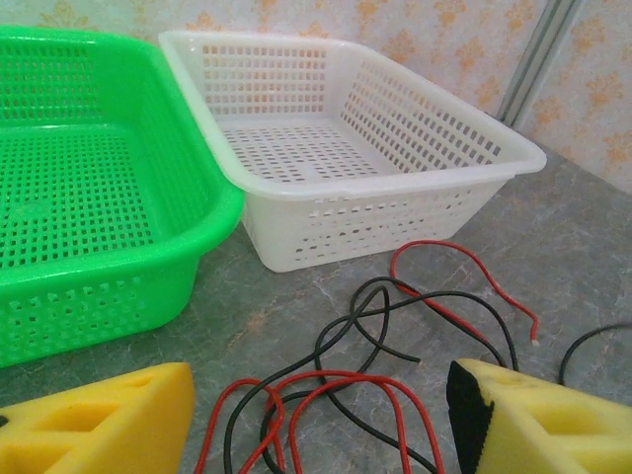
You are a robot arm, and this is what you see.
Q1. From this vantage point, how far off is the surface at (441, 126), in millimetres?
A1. 398 mm

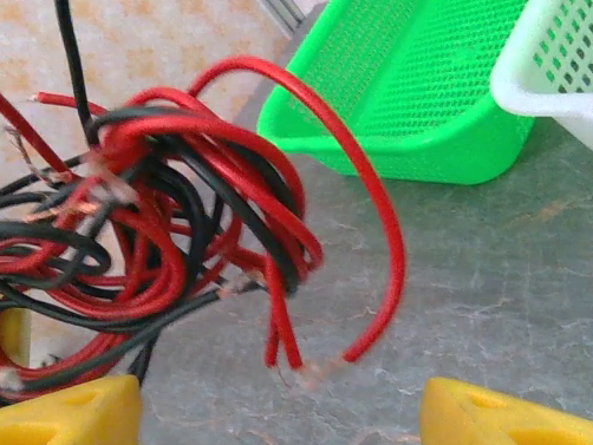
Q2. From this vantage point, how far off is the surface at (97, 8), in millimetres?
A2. 682 mm

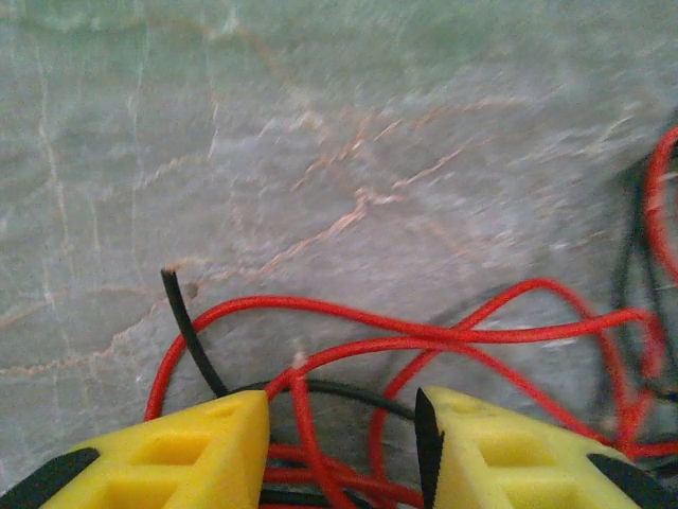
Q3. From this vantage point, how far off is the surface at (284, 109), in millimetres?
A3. 126 mm

